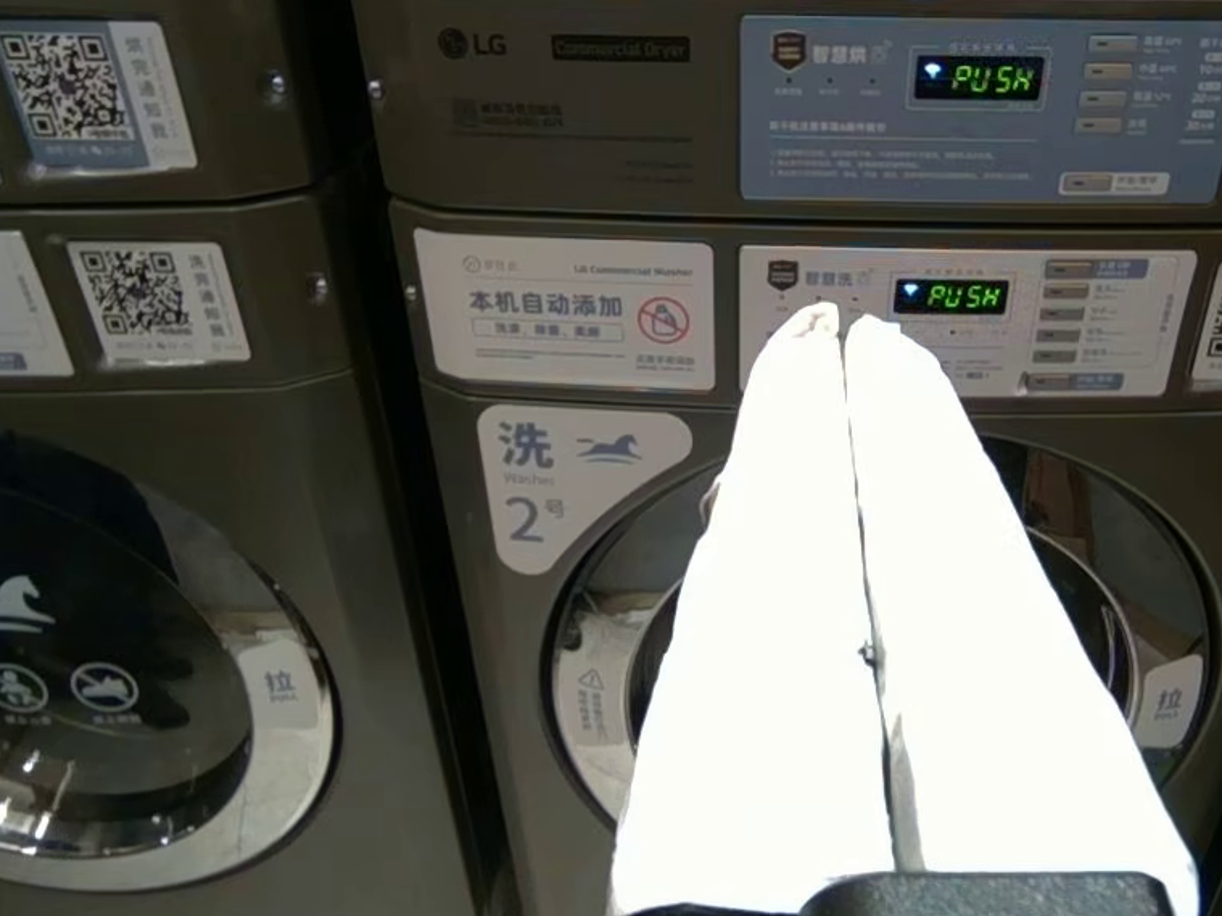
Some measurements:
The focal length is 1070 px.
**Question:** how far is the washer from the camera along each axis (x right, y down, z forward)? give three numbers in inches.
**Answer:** (-22.7, 10.6, 36.1)

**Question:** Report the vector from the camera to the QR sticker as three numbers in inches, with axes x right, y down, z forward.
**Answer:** (-14.7, -2.9, 26.7)

